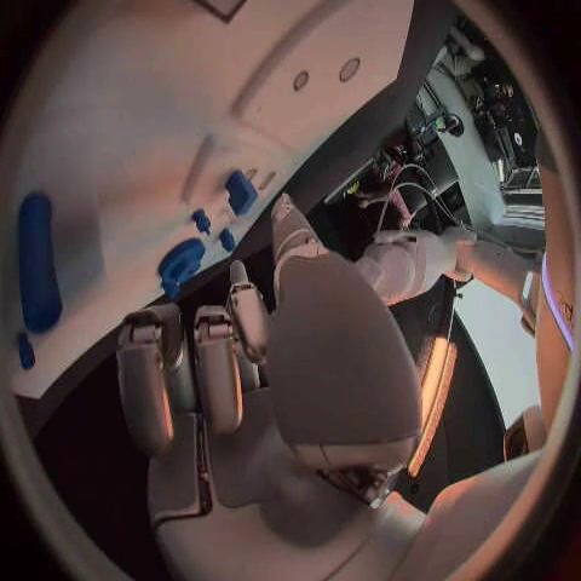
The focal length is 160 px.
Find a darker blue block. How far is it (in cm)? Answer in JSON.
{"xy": [240, 190], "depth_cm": 11.7}
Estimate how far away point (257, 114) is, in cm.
7.9
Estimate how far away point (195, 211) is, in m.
0.131
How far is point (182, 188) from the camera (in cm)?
9.4
